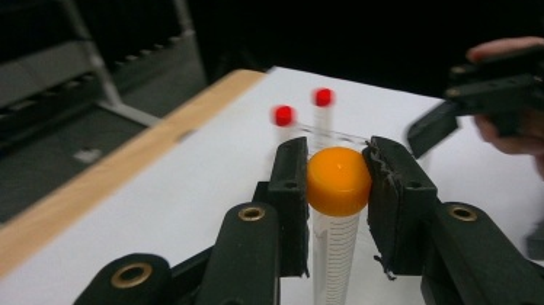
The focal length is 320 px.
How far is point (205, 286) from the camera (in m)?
0.052
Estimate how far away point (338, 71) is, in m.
1.211
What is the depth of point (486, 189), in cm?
38.0
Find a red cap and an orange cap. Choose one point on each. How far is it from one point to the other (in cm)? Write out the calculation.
Red cap: pixel (325, 95), depth: about 31.3 cm
Orange cap: pixel (336, 172), depth: about 8.7 cm
Offset across the image: about 6.4 cm
Depth offset = 31.3 - 8.7 = 22.6 cm
Straight-line distance = sqrt(offset across the image^2 + depth offset^2) = sqrt(6.4^2 + 22.6^2) = 23.5 cm
